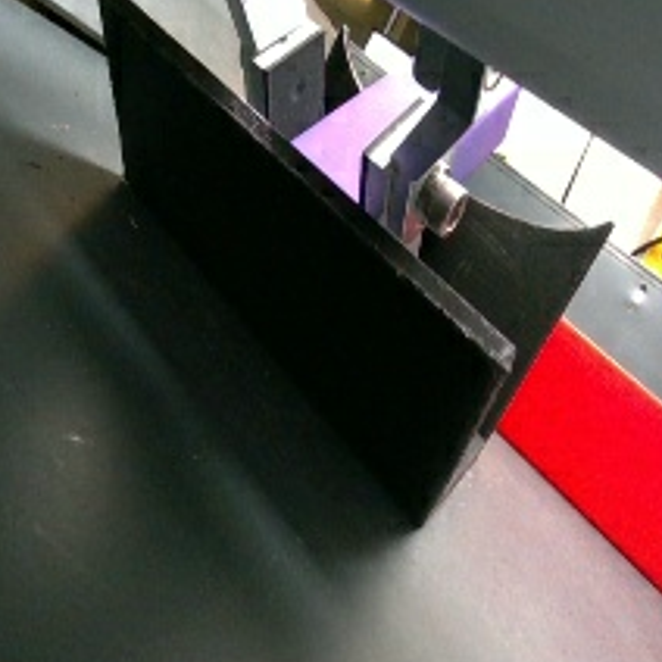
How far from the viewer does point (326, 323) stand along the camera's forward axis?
0.11 m

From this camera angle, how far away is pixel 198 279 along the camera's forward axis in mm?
134

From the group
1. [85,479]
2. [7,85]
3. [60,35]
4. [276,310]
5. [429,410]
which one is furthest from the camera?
[60,35]

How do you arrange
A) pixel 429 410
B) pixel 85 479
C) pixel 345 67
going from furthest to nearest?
pixel 345 67
pixel 429 410
pixel 85 479

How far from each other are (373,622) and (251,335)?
67mm

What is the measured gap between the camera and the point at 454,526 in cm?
12.5

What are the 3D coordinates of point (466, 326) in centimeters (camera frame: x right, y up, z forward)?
(2.2, 0.1, 8.2)

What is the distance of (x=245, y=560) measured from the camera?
0.07 meters

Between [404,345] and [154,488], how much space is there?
1.88 inches

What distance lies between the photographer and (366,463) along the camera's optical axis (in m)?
0.12

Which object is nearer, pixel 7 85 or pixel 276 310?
pixel 276 310

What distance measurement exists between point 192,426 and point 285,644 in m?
0.03

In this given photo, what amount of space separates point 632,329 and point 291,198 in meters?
0.55

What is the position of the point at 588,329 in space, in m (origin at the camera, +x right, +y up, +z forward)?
(0.283, 0.001, 0.543)

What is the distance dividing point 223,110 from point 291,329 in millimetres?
40

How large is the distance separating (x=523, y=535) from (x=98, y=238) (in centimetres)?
13.7

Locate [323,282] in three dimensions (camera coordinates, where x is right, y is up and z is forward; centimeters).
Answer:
(-0.2, 0.8, 10.2)

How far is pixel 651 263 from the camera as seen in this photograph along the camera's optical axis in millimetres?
591

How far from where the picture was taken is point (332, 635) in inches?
2.74

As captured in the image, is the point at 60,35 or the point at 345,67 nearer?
the point at 345,67

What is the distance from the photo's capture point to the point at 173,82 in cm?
11.3

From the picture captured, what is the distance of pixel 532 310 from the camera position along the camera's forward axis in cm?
16.7

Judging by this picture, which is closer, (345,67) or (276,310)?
(276,310)
